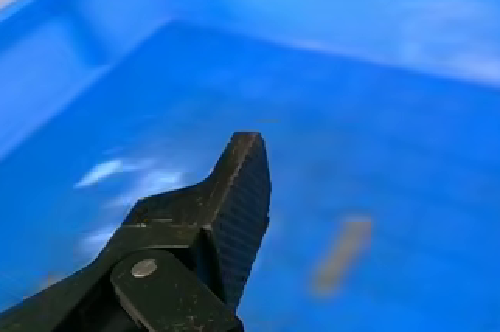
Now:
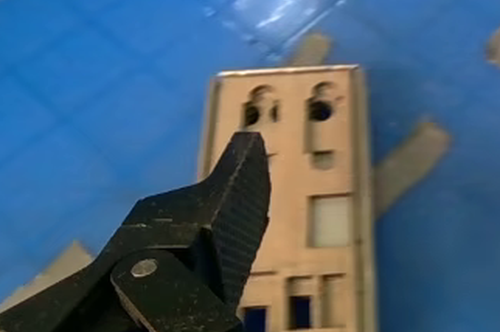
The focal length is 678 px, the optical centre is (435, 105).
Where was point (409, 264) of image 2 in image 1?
out of view
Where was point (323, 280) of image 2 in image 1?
out of view
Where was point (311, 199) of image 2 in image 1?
out of view
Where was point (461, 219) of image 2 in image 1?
out of view
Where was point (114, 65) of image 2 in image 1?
out of view
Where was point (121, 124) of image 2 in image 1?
out of view
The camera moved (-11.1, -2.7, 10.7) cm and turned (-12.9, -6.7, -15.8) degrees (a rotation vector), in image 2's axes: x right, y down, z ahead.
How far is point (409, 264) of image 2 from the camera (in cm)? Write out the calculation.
Match in image 1: out of view, so can't triangulate
Depth by eye ≈ 19.4 cm
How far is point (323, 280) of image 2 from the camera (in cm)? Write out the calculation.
Match in image 1: out of view, so can't triangulate
Depth by eye ≈ 17.1 cm
